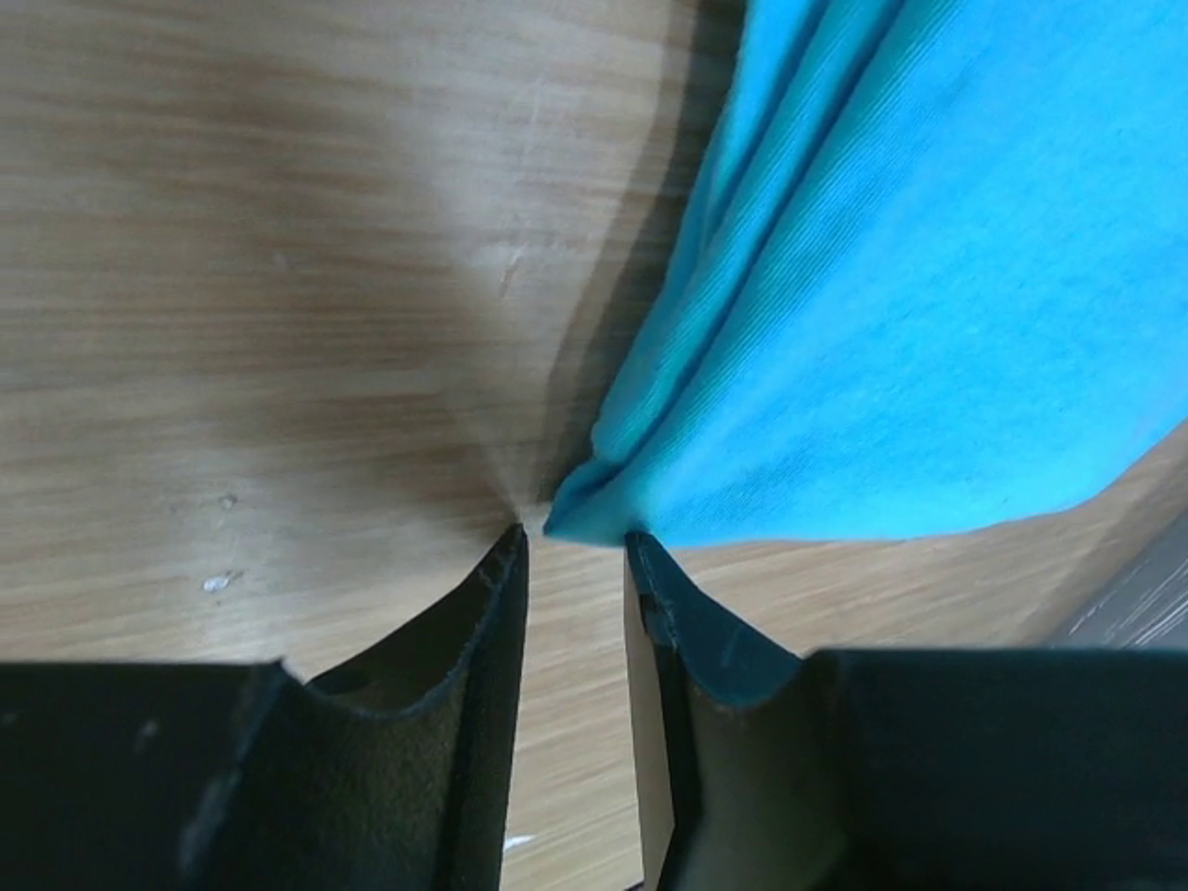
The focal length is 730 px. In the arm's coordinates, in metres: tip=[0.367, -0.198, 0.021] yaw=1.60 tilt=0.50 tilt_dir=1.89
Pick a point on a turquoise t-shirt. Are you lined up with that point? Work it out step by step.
Turquoise t-shirt: at (891, 316)
Going straight down, the gripper lands at: (579, 538)
Offset right in the image ≈ 0.051 m
Offset up in the image ≈ 0.048 m
Image right, in the arm's axes = (cos(yaw), sin(yaw)) = (cos(1.60), sin(1.60)) = (-0.029, 1.000)
Image up, in the arm's axes = (-sin(yaw), cos(yaw)) = (-1.000, -0.029)
Move = offset right * image right + offset up * image up = 0.051 * (-0.029, 1.000) + 0.048 * (-1.000, -0.029) = (-0.049, 0.050) m
New position = tip + move = (0.367, -0.198) + (-0.049, 0.050) = (0.318, -0.148) m
Length of the move = sqrt((-0.049)^2 + 0.050^2) = 0.070 m
Lined up (within 0.02 m)? 0.070 >= 0.02, so no
